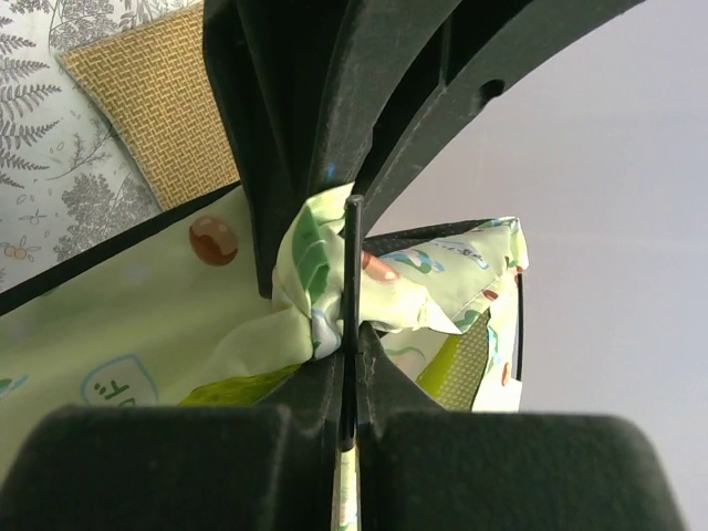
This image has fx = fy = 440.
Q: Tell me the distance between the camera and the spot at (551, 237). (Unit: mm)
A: 635
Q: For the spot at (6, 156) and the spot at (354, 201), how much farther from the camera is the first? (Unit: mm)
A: 264
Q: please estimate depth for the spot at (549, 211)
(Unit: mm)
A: 641
